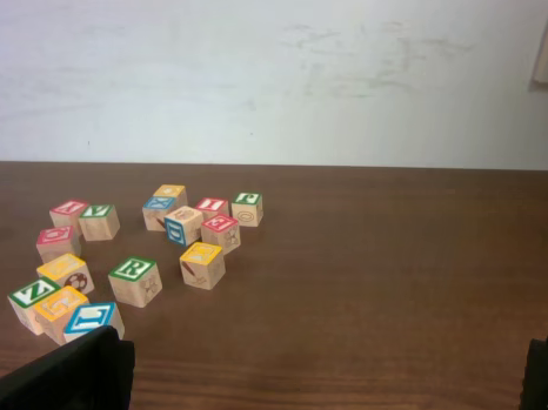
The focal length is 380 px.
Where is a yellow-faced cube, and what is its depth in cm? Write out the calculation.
Pixel: (66, 270)
Opposite edges: (50, 262), (93, 283)
Size in pixels = sqrt((93 - 50)^2 + (283 - 262)^2) = 48 px
Actual size: about 4.1 cm
Depth = focal length * actual size / size in pixels = 380 * 4.1 / 48 = 32.5 cm
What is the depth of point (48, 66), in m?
0.556
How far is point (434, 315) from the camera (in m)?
0.339
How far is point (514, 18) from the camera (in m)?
0.532
